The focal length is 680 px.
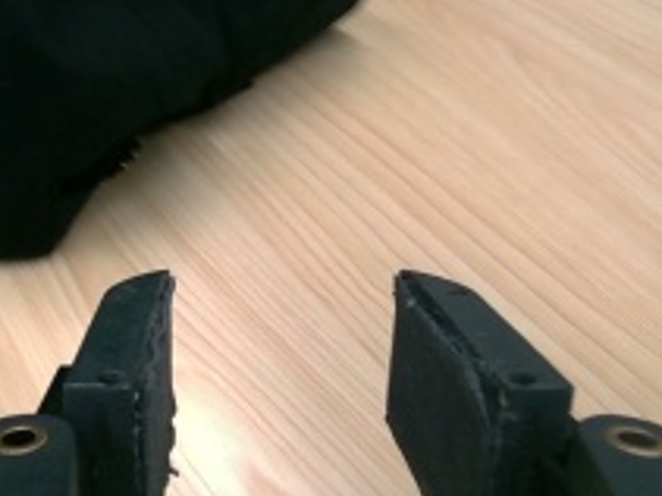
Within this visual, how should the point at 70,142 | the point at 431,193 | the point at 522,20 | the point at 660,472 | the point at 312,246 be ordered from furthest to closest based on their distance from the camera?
the point at 522,20 > the point at 431,193 > the point at 312,246 > the point at 70,142 > the point at 660,472

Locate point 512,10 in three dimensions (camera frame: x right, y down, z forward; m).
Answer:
(0.092, -0.122, 0.379)

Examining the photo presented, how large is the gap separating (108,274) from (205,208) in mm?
46

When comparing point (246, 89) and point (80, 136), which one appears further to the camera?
point (246, 89)

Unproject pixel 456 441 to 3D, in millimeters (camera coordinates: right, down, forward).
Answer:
(15, 24, 87)

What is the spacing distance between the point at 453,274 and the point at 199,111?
0.425 feet

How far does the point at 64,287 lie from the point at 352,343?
98mm

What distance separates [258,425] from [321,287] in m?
0.06

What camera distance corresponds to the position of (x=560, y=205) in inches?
10.87

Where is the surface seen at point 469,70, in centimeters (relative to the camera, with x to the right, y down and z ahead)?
(6.2, -8.2, 33.5)

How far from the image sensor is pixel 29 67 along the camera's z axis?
197 mm

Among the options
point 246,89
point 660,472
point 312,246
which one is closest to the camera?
point 660,472

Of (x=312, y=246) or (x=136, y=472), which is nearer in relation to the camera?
(x=136, y=472)

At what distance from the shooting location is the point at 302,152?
0.28 m

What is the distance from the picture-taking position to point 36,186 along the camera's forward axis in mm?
212

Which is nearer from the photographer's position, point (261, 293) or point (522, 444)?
point (522, 444)

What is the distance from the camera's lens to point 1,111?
200 millimetres

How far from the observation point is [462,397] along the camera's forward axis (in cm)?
8.4

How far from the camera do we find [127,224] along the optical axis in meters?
0.24

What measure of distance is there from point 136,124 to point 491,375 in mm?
188

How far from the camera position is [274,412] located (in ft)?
0.65

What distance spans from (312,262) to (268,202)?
33 mm

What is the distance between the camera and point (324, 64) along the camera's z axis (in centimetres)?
32.8
